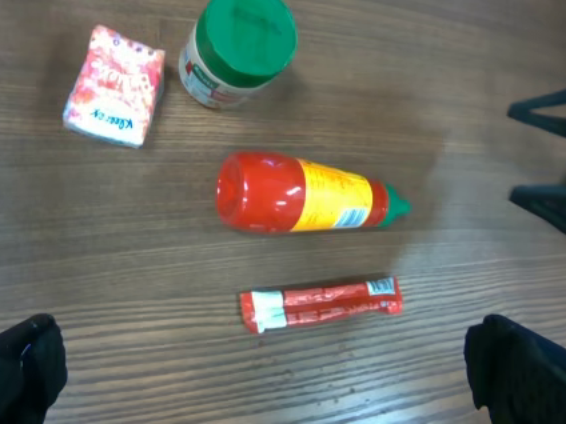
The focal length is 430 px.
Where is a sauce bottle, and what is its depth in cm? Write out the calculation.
Location: (285, 195)
Edges: (313, 163), (313, 230)
Size in pixels = 230 - 163 = 67 px
Real size ≈ 5.1 cm
Depth = focal length × real size / size in pixels = 430 × 5.1 / 67 = 32.7 cm
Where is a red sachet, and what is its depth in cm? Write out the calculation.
Location: (275, 310)
Edges: (320, 288), (324, 322)
Size in pixels = √((324 - 320)² + (322 - 288)²) = 34 px
Real size ≈ 2.8 cm
Depth = focal length × real size / size in pixels = 430 × 2.8 / 34 = 35.4 cm
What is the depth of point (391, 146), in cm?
42.8
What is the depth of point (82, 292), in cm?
30.2
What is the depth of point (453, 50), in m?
0.48
